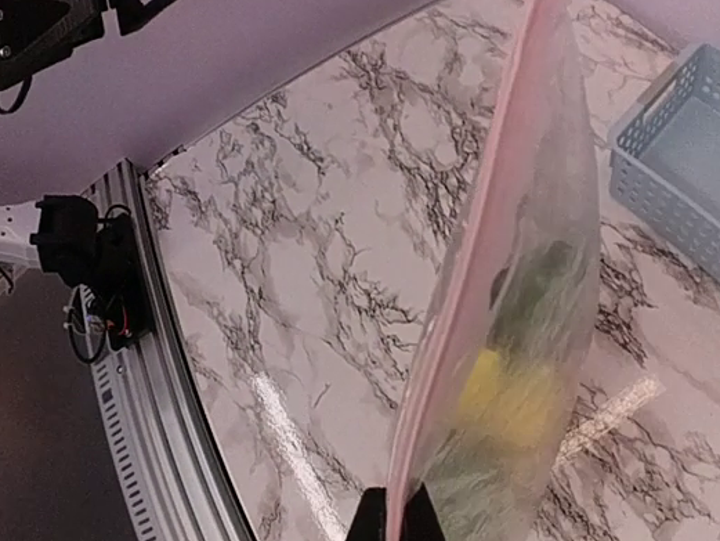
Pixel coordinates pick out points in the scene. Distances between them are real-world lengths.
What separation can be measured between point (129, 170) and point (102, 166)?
0.054m

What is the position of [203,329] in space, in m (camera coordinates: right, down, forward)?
(-0.173, 0.066, 0.508)

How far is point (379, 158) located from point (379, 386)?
0.836 ft

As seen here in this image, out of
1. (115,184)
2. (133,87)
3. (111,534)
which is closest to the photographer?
(111,534)

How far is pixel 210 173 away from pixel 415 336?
1.178 feet

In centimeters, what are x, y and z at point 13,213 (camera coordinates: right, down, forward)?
(-38.4, -6.1, 42.9)

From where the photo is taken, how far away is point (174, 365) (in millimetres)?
500

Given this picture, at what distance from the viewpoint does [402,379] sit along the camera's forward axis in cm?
42.2

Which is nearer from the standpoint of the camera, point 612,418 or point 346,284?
point 612,418

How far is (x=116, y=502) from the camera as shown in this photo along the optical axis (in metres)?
0.451

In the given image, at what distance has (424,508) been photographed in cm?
8.1

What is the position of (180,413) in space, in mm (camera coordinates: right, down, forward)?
(-193, 152, 473)

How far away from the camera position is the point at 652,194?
361 millimetres

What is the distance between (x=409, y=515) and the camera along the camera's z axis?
78 millimetres

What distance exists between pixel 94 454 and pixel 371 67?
1.987 ft

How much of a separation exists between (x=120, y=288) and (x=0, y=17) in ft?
1.362

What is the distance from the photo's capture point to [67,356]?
560mm

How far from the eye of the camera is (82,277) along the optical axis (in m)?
0.492

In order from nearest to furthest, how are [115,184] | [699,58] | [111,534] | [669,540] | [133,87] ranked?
[669,540]
[699,58]
[111,534]
[133,87]
[115,184]

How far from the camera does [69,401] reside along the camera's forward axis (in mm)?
528

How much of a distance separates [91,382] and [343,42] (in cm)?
60.1

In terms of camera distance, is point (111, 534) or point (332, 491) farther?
point (111, 534)

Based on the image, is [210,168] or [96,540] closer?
[96,540]
